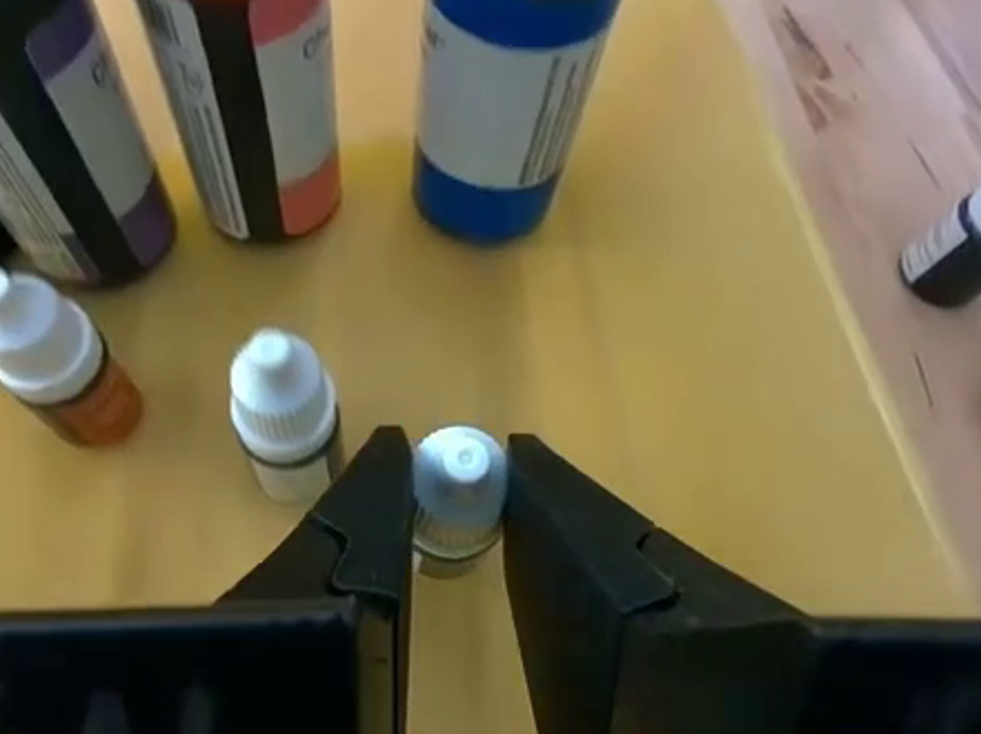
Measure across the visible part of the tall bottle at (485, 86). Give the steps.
Actual size ≈ 3.2 cm
Opposite edges: (420, 82), (589, 94)
Size in pixels = √((589 - 420)² + (94 - 82)²) = 169 px
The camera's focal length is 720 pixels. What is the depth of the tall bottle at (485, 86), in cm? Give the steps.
Distance = focal length · actual size / size in pixels = 720 · 3.2 / 169 = 13.6 cm
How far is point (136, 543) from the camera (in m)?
0.139
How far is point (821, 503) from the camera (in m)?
0.149
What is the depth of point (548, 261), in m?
0.174
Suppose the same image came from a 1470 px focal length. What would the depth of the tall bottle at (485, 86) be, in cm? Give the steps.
Distance = focal length · actual size / size in pixels = 1470 · 3.2 / 169 = 27.8 cm
